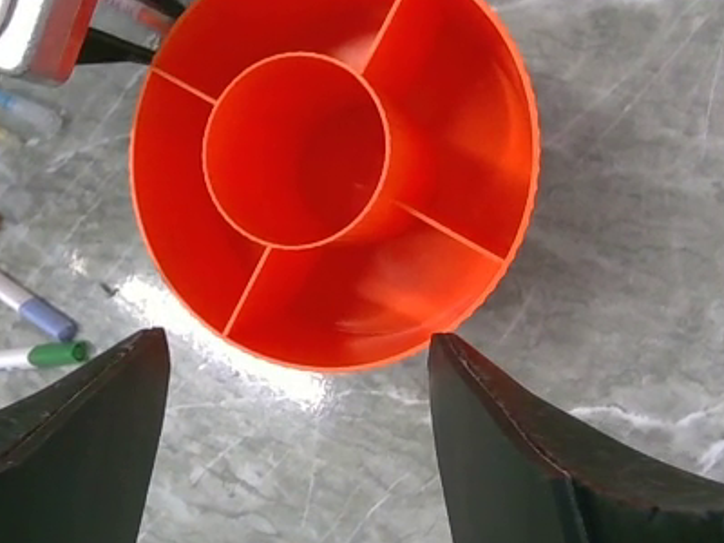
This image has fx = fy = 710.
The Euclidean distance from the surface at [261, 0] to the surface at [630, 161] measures 16.7 cm.
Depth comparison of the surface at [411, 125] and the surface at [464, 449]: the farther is the surface at [411, 125].
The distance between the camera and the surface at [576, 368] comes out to 31.3 cm.
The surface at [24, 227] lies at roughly 39.7 cm from the camera.
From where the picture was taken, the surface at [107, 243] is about 38.1 cm away.
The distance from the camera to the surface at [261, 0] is 26.7 cm.
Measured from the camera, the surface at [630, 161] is 30.6 cm away.
